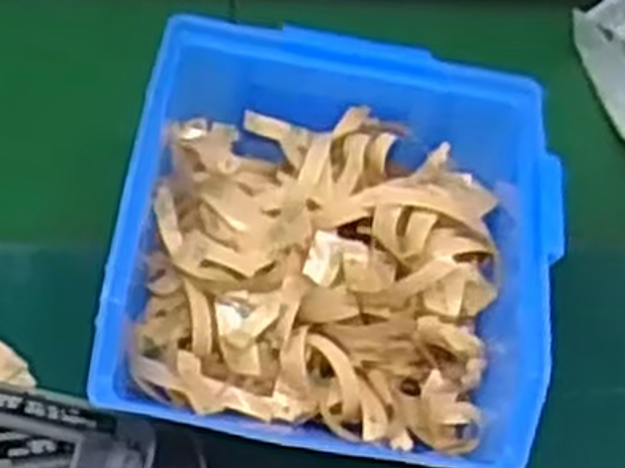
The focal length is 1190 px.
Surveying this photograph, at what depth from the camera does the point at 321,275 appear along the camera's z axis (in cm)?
36.6

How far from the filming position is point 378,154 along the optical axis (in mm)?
381

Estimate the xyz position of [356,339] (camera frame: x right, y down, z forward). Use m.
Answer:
(0.014, 0.032, 0.365)

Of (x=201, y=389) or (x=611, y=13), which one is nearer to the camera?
(x=201, y=389)

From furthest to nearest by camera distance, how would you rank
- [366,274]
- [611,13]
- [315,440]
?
[611,13]
[366,274]
[315,440]

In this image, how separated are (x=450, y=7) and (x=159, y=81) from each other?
1.887 feet

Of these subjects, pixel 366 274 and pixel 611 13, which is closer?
pixel 366 274

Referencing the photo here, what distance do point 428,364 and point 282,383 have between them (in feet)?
0.150

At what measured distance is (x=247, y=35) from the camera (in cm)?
38.0

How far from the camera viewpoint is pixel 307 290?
0.358 meters

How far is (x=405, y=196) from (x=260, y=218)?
0.149ft

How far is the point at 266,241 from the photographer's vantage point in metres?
0.368

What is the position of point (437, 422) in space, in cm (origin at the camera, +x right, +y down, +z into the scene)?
(3.7, 5.7, 35.6)

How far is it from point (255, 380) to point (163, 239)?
2.01 inches

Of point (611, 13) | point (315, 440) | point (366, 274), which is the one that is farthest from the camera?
point (611, 13)

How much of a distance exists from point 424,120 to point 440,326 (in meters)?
0.074

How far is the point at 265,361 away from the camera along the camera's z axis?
1.172ft

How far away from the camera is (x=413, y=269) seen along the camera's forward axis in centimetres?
36.3

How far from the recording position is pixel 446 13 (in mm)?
897

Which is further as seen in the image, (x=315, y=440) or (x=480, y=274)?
(x=480, y=274)

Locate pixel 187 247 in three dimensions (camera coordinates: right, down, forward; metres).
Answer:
(-0.038, 0.004, 0.362)

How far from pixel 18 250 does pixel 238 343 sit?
8.9cm

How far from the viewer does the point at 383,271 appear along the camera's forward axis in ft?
1.211
